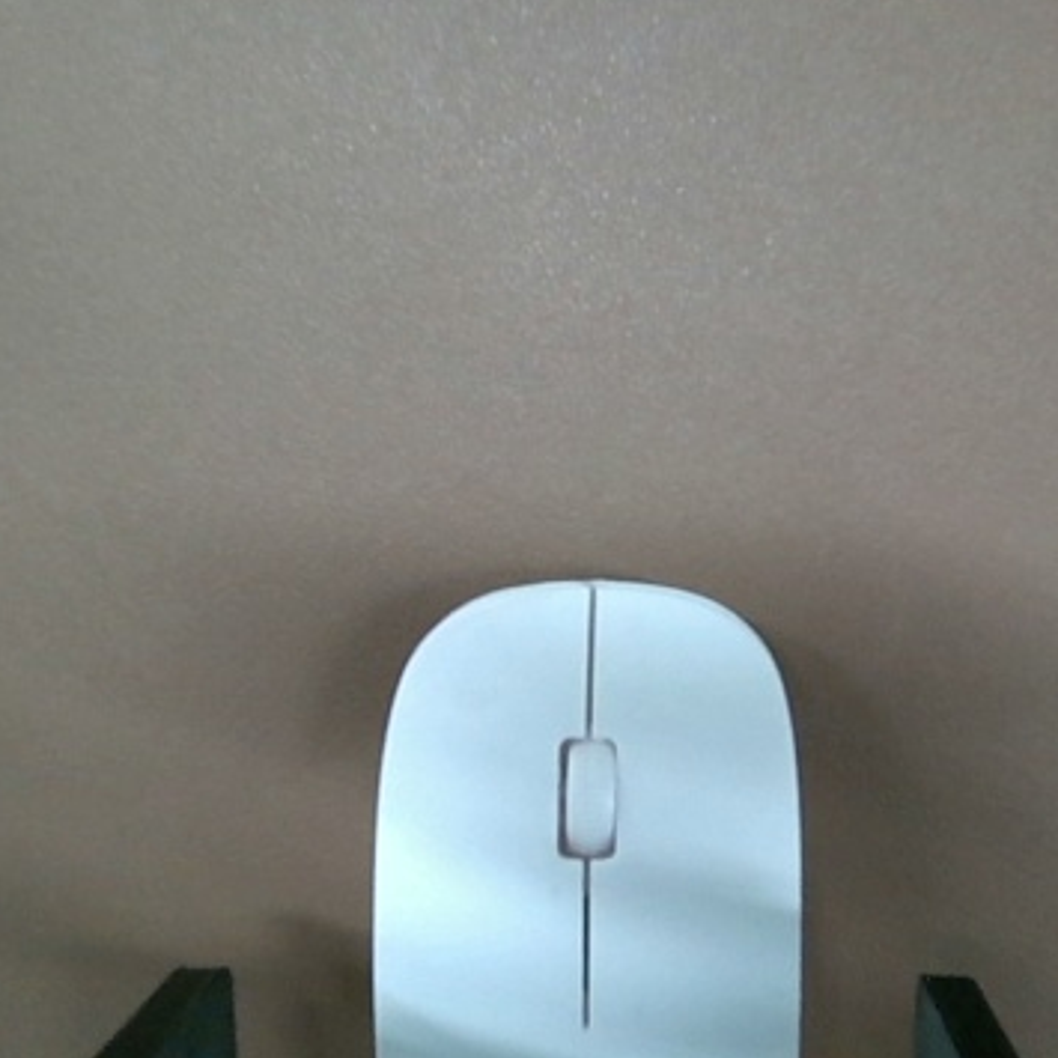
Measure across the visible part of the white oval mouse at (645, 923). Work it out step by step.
Actual span ≈ 5.9 cm
Edges: (374, 923), (800, 923)
Span in the image = 800 − 374 = 426 px
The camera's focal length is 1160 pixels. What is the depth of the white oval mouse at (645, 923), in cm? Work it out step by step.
Distance from the camera = focal length × actual span ÷ span in the image = 1160 × 5.9 ÷ 426 = 16.1 cm
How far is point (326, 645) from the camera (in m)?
0.17
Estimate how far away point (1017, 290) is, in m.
0.17
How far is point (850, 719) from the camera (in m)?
0.17
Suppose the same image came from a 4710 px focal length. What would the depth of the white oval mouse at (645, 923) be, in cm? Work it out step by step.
Distance from the camera = focal length × actual span ÷ span in the image = 4710 × 5.9 ÷ 426 = 65.2 cm
